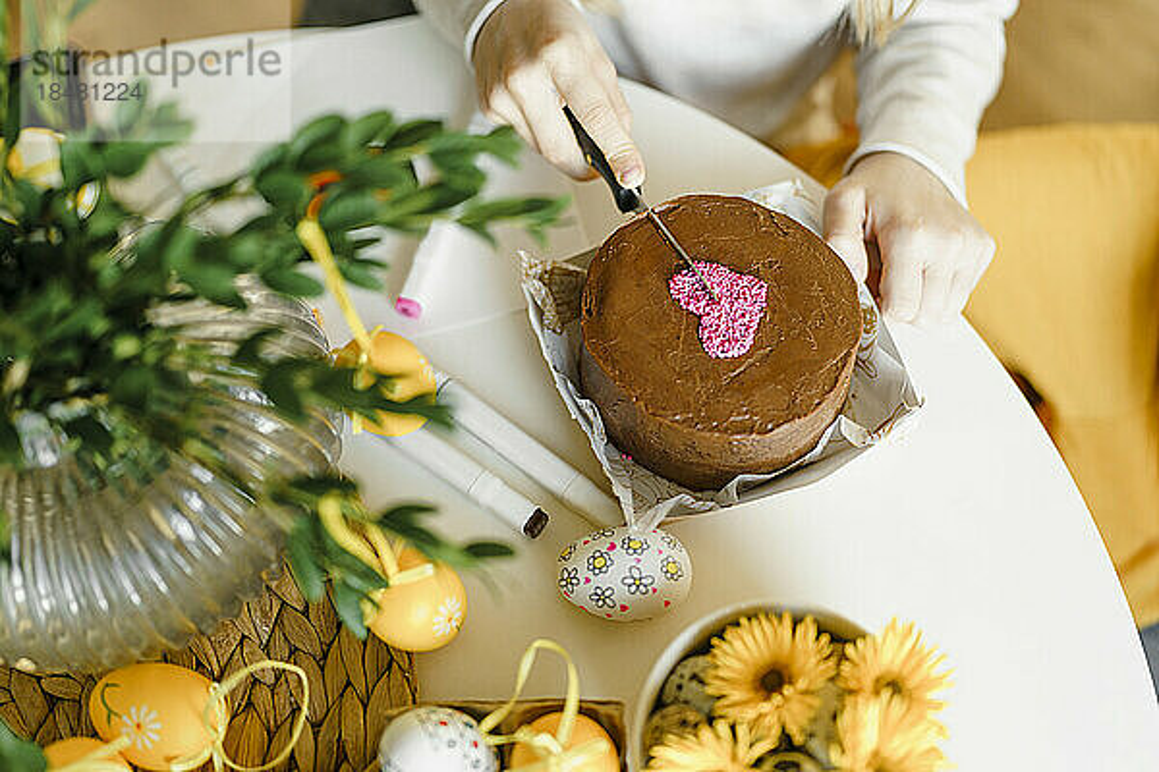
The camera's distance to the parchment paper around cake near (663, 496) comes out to 66.1 centimeters.
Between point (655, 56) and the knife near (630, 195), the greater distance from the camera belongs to point (655, 56).
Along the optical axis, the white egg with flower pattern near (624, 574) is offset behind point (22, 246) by 13.6 centimeters.
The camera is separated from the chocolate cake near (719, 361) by 63.0 centimeters.
